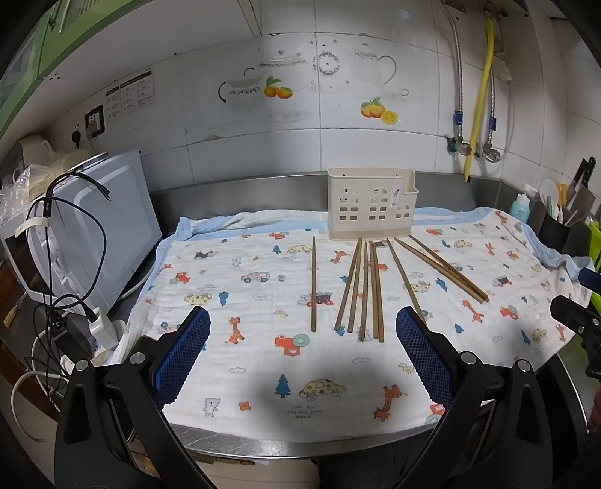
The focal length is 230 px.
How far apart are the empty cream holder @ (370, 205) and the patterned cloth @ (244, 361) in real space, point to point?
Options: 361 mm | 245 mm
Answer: 361 mm
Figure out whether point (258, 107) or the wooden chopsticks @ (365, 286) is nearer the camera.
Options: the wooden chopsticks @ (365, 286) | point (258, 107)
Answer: the wooden chopsticks @ (365, 286)
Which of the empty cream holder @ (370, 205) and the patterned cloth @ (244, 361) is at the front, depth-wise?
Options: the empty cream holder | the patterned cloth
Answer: the patterned cloth
